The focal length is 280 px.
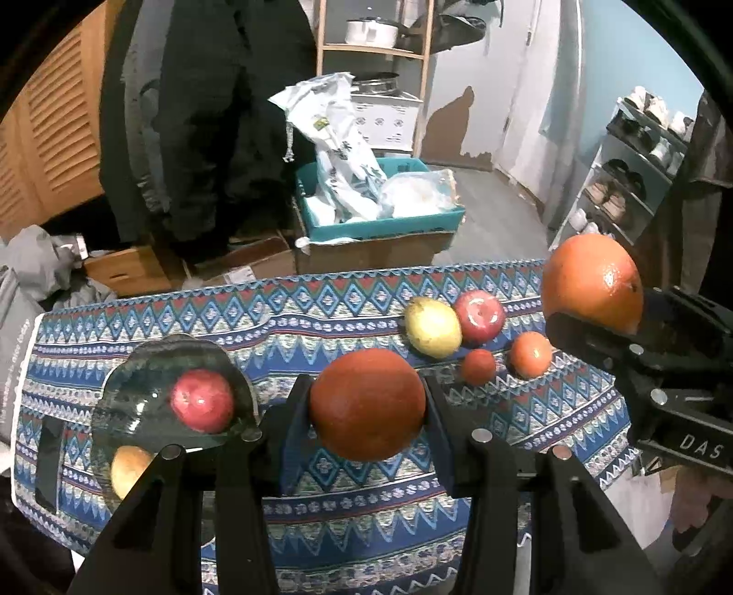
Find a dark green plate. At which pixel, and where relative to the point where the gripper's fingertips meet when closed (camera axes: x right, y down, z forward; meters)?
(137, 380), offset (-0.286, 0.055, 0.128)

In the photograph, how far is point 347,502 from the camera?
0.725 feet

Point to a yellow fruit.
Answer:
[130, 471]

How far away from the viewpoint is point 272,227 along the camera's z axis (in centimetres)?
77.5

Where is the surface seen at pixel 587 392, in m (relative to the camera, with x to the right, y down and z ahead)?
(0.349, 0.132, 0.323)

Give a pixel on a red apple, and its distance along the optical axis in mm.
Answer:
(201, 401), 225 mm

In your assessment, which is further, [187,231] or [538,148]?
[538,148]

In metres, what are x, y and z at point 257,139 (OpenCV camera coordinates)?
(-0.227, -0.358, 0.487)

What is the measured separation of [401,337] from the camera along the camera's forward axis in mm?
361

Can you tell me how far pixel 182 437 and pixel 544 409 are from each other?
46.1cm

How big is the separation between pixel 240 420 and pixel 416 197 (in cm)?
55.2

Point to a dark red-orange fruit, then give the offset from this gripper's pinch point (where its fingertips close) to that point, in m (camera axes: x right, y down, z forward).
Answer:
(366, 389), offset (0.001, -0.006, -0.035)

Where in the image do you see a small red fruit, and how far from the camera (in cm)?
(478, 366), 31.0 cm

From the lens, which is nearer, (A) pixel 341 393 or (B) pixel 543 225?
(A) pixel 341 393

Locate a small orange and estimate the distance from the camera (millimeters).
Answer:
(530,354), 317 millimeters

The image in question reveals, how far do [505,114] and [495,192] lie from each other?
58.8 centimetres

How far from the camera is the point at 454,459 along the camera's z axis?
0.071 metres

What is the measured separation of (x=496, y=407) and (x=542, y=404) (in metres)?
0.078

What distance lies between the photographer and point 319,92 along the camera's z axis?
17.18 inches

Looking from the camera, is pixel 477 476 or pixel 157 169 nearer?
pixel 477 476

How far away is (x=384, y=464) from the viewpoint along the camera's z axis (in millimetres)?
257

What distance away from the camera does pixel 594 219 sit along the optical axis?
34.33 inches

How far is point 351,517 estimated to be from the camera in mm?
212
